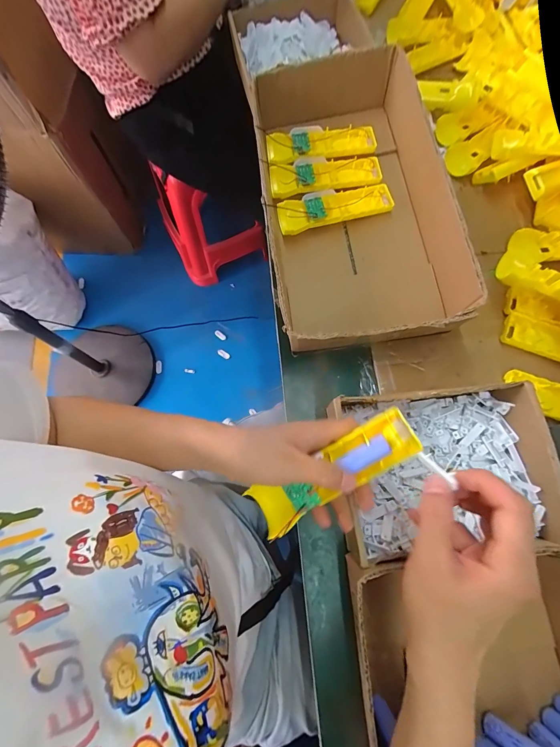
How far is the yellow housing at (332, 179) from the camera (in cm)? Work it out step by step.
Edge pixels: (270, 184), (380, 167)
True size ≈ 17.0 cm
Apparent size = √((380 − 270)² + (184 − 167)²) = 111 px
Focal length ≈ 320 px
Distance from the camera = focal length × true size ÷ apparent size = 320 × 17.0 ÷ 111 = 49.0 cm
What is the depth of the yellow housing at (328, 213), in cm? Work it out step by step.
Edge pixels: (278, 220), (390, 193)
True size ≈ 17.1 cm
Apparent size = √((390 − 278)² + (220 − 193)²) = 115 px
Distance from the camera = focal length × true size ÷ apparent size = 320 × 17.1 ÷ 115 = 47.6 cm
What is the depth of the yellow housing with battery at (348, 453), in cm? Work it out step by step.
Edge pixels: (262, 514), (412, 428)
True size ≈ 15.6 cm
Apparent size = √((412 − 262)² + (514 − 428)²) = 173 px
Distance from the camera = focal length × true size ÷ apparent size = 320 × 15.6 ÷ 173 = 28.9 cm
